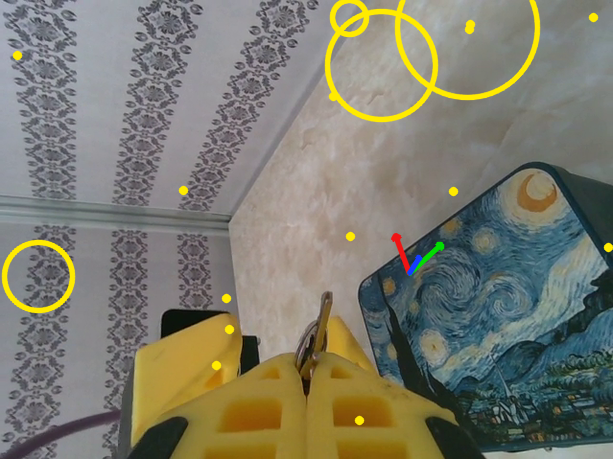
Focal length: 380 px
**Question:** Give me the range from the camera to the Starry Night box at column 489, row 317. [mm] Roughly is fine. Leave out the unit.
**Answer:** 208

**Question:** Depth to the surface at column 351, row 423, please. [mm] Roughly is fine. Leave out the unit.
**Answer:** 72

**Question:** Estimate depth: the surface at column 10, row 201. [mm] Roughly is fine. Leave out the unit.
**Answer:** 706

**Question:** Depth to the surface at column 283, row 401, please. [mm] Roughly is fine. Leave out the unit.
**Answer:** 69

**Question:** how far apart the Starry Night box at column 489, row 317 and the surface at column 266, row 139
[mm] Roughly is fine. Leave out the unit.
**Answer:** 557

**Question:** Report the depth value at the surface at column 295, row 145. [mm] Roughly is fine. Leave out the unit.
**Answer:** 592

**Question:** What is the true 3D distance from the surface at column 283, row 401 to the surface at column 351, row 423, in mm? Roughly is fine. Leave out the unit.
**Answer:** 15

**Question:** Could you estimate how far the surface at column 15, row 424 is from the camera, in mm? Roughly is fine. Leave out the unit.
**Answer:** 575

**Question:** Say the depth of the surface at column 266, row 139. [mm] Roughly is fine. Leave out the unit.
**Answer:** 692

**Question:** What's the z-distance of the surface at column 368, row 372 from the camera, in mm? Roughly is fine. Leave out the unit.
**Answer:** 80

